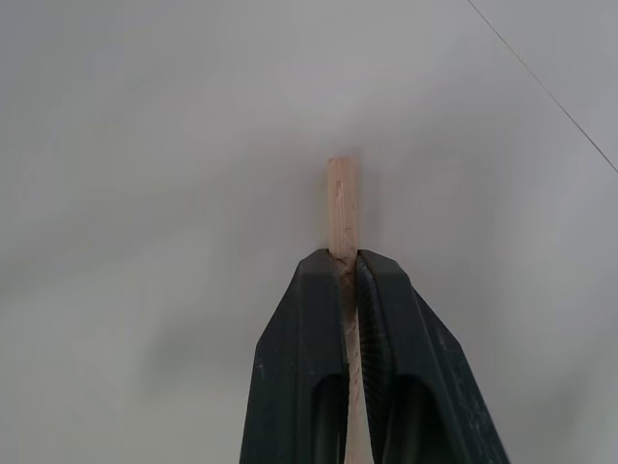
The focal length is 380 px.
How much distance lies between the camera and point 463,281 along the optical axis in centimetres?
10.8

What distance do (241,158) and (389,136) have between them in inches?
1.61

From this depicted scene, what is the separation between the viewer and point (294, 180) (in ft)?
0.334

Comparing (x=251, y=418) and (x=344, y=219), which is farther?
(x=344, y=219)

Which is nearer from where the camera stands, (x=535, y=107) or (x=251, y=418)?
(x=251, y=418)

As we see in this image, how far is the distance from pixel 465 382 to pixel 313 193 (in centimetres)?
5.9

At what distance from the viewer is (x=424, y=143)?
0.356 feet

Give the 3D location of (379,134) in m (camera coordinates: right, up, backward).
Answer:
(0.020, 0.027, -0.106)

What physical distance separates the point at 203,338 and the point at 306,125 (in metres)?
0.062

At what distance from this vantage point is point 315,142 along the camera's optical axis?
0.103 m

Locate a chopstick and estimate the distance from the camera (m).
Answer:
[340,208], 0.099 m

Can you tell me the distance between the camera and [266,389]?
0.060 m

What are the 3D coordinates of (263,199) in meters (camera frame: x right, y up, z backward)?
(-0.012, 0.009, -0.101)

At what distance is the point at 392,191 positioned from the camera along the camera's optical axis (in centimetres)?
10.5

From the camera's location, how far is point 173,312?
0.320 ft

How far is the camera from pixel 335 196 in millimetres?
100
